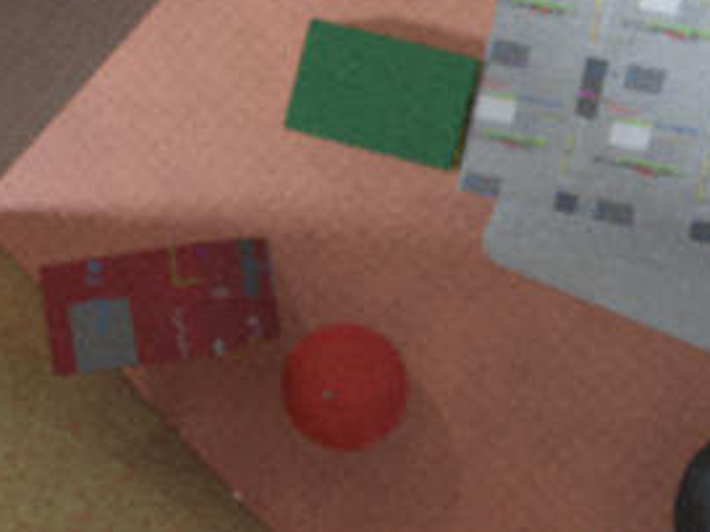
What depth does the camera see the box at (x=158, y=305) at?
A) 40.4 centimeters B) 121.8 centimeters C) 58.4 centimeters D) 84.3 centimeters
D
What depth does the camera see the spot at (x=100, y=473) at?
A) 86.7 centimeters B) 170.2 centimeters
A
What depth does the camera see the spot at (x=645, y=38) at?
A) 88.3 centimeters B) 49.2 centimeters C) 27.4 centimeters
A
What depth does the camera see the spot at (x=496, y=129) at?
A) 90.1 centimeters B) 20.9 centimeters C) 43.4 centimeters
A
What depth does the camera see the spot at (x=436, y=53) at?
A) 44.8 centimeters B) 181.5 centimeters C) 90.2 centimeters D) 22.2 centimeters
C
